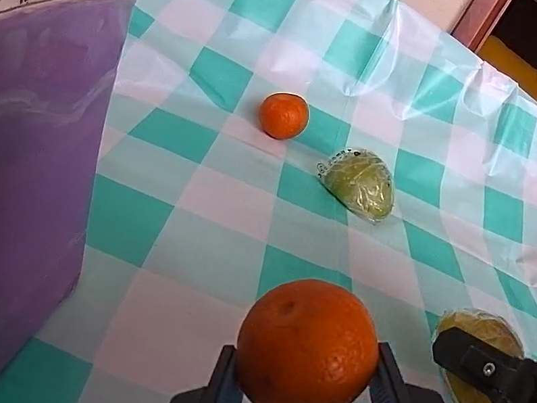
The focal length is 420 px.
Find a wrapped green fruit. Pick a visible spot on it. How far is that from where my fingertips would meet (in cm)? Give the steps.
Where the fingertips would meet: at (307, 363), depth ≈ 13.1 cm
Wrapped green fruit: at (359, 184), depth ≈ 31.8 cm
Ahead = object depth − fingertip depth = 31.8 − 13.1 = 18.7 cm
Right of the fingertips ≈ 4.0 cm
Down from the fingertips ≈ -8.9 cm
Total distance = √(ahead² + right² + down²) = √(18.7² + 4.0² + (-8.9)²) = 21.1 cm
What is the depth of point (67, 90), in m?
0.085
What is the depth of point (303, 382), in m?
0.096
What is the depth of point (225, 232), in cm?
23.2
